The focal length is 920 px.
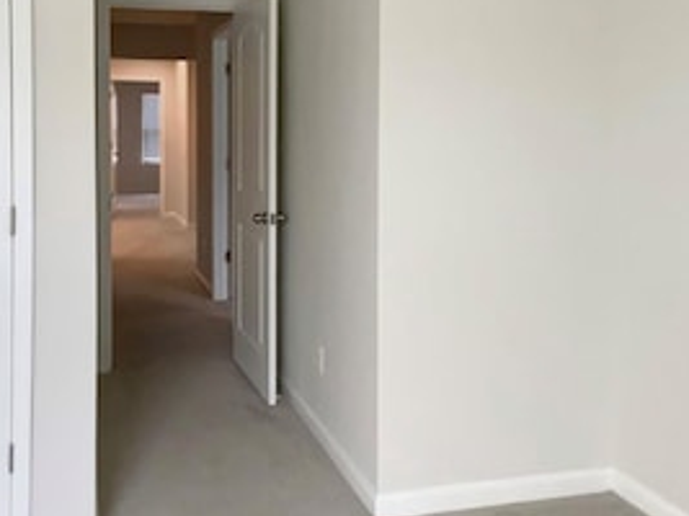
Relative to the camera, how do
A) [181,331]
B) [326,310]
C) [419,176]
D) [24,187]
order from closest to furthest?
[24,187]
[419,176]
[326,310]
[181,331]

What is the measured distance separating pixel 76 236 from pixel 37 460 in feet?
2.42

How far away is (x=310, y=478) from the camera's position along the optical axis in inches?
149

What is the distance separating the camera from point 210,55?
7794 mm

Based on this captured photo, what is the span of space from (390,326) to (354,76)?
970mm

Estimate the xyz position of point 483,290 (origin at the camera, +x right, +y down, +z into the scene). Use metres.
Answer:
(0.51, 0.13, 3.54)

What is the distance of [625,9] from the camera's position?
142 inches

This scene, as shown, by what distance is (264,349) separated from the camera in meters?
4.77

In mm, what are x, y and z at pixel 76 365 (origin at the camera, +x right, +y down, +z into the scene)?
(-874, 349, 2894)

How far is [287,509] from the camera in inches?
135

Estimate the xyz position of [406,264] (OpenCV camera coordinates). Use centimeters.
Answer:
(22, 3, 340)

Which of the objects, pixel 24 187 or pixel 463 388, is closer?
pixel 24 187

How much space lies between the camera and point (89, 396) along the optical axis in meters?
2.91

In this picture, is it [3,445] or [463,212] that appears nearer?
[3,445]

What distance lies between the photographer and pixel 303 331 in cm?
450

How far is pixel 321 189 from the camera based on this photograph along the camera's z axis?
4075 mm

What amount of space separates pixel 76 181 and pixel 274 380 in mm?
2097

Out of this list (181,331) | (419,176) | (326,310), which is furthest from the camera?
(181,331)

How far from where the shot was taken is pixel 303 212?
172 inches

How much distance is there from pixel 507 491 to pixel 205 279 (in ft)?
17.7

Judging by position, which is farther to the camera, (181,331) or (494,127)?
(181,331)

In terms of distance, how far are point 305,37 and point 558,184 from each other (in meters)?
1.40

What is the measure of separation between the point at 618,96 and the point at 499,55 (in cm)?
51
